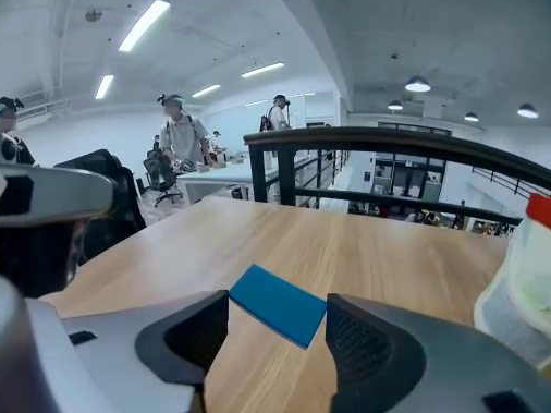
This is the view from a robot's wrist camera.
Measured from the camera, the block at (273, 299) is 3.8 inches away.
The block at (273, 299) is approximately 1.2 inches in width.
